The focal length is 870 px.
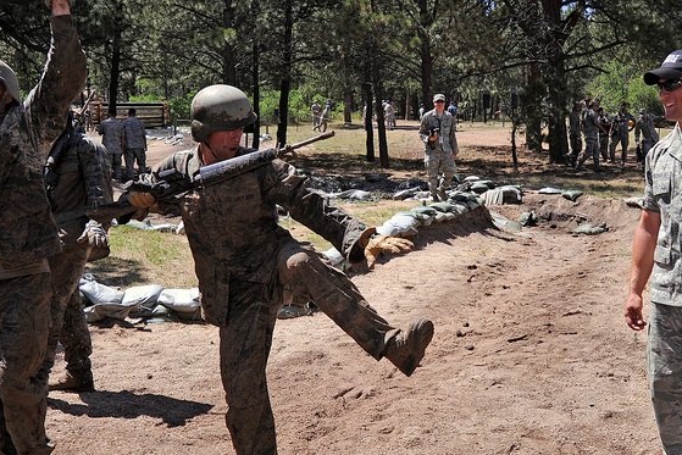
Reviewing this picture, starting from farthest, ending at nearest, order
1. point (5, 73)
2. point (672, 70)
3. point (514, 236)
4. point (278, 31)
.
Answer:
point (278, 31) > point (514, 236) > point (5, 73) > point (672, 70)

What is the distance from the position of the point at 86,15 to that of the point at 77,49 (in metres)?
18.0

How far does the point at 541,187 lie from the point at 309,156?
11.7 metres

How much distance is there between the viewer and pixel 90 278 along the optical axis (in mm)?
8757

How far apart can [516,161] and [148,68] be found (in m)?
13.5

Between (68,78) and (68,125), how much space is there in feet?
6.61

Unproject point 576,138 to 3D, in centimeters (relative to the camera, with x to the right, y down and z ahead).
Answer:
(663, -251, 2415)

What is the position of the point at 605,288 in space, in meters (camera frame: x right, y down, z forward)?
(2.79, 0.64, 8.92)

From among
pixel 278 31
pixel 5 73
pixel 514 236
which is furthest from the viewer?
pixel 278 31

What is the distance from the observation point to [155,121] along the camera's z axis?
36.2 m

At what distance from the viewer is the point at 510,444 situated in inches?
192

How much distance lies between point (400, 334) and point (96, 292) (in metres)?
5.50

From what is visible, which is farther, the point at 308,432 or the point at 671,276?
the point at 308,432

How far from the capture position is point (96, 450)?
5245 millimetres

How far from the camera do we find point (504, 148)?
30.5 m

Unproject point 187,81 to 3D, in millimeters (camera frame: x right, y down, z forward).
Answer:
(-6169, -5897, 36508)

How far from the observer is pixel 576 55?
21.8m

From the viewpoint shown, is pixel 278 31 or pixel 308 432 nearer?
pixel 308 432

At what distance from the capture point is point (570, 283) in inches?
372

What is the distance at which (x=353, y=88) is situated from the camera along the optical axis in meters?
34.4

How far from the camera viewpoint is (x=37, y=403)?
4272mm

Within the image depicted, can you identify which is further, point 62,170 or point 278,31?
point 278,31

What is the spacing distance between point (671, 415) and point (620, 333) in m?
3.37
